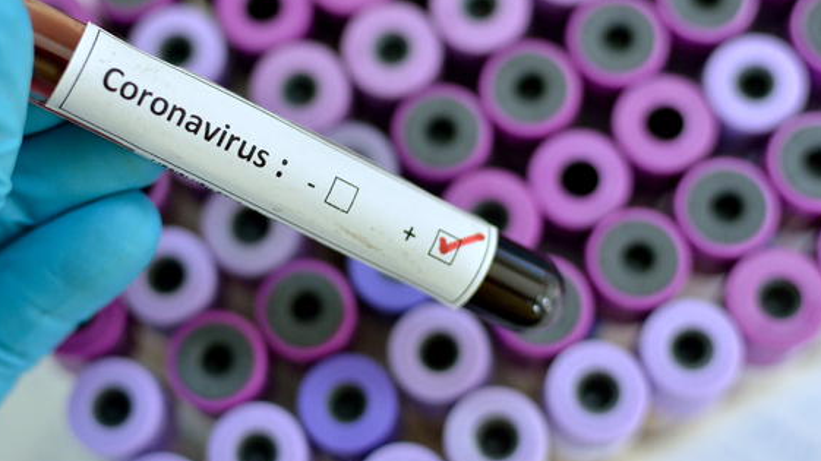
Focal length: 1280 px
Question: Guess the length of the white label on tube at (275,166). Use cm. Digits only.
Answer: 5.7

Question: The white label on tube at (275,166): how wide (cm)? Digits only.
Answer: 1.1

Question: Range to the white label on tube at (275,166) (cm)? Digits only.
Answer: 15.8

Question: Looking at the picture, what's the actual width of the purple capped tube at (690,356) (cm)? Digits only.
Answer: 1.6

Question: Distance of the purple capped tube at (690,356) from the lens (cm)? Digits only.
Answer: 19.0

